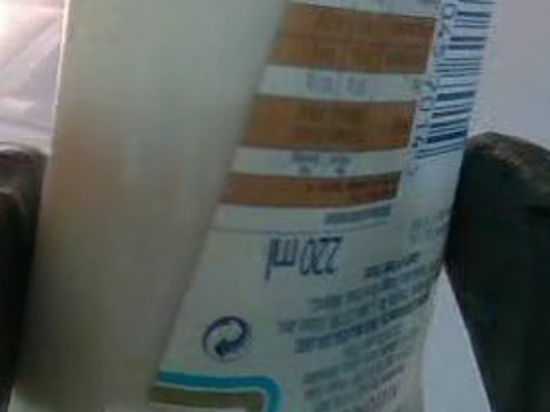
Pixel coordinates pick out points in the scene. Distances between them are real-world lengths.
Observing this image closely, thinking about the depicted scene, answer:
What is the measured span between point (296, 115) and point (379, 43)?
0.01m

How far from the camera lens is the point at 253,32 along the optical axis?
0.231 feet

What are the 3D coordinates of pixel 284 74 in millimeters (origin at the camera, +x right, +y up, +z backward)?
(1, 12, -72)

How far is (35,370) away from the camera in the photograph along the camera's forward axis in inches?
3.29

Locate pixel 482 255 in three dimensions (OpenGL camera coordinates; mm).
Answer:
(22, -5, -87)

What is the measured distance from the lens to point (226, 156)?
73mm

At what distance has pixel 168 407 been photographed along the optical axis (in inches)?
3.15

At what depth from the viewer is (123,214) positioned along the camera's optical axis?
7.5cm

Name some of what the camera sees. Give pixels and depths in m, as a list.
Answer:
- bottle (243, 117): 0.072 m

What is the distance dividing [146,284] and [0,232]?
0.050 ft

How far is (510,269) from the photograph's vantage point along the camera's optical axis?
0.273ft

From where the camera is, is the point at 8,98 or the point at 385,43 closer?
the point at 385,43

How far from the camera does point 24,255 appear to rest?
81 mm

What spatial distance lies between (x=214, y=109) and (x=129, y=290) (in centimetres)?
2.0

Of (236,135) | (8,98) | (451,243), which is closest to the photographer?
(236,135)

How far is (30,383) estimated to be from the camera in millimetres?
84

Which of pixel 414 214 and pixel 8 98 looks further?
pixel 8 98

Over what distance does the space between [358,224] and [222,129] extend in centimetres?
1.7
